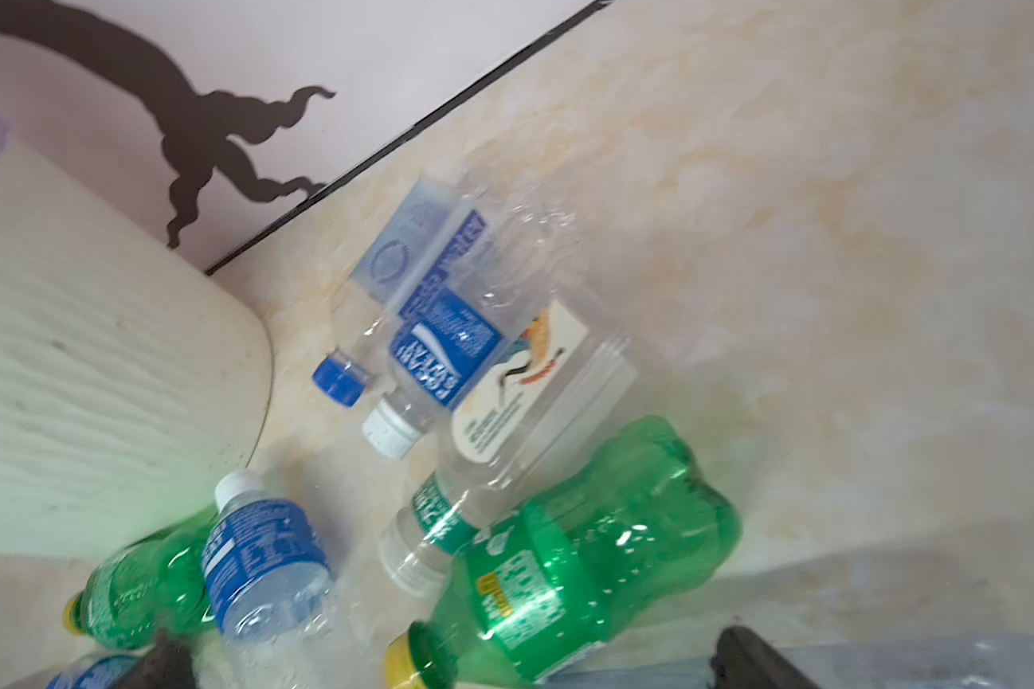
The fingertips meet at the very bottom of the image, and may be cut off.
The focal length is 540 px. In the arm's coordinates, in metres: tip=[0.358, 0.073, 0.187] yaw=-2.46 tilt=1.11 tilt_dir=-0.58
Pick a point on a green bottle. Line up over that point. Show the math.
Green bottle: at (626, 535)
Where the gripper would land: (639, 681)
Offset right in the picture ≈ 0.008 m (measured parallel to the ground, though from here the point appears left of the landing spot)
Offset up in the picture ≈ 0.043 m
Picture right, in the arm's axes = (cos(yaw), sin(yaw)) = (cos(-2.46), sin(-2.46)) = (-0.777, -0.630)
Picture up, in the arm's axes = (-sin(yaw), cos(yaw)) = (0.630, -0.777)
Move = offset right * picture right + offset up * picture up = 0.008 * (-0.777, -0.630) + 0.043 * (0.630, -0.777) = (0.021, -0.038) m
New position = tip + move = (0.358, 0.073) + (0.021, -0.038) = (0.379, 0.035) m
Distance to move = sqrt(0.021^2 + (-0.038)^2) = 0.043 m
Lined up before moving (within 0.02 m)? 0.043 >= 0.02, so no
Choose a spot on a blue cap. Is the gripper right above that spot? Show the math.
Blue cap: at (334, 376)
Where the gripper would land: (639, 681)
Offset right in the picture ≈ -0.158 m
Offset up in the picture ≈ 0.159 m
Picture right, in the arm's axes = (cos(yaw), sin(yaw)) = (cos(-2.46), sin(-2.46)) = (-0.777, -0.630)
Picture up, in the arm's axes = (-sin(yaw), cos(yaw)) = (0.630, -0.777)
Move = offset right * picture right + offset up * picture up = -0.158 * (-0.777, -0.630) + 0.159 * (0.630, -0.777) = (0.223, -0.024) m
New position = tip + move = (0.358, 0.073) + (0.223, -0.024) = (0.581, 0.049) m
Distance to move = sqrt(0.223^2 + (-0.024)^2) = 0.224 m
Lined up (within 0.02 m)? 0.224 >= 0.02, so no
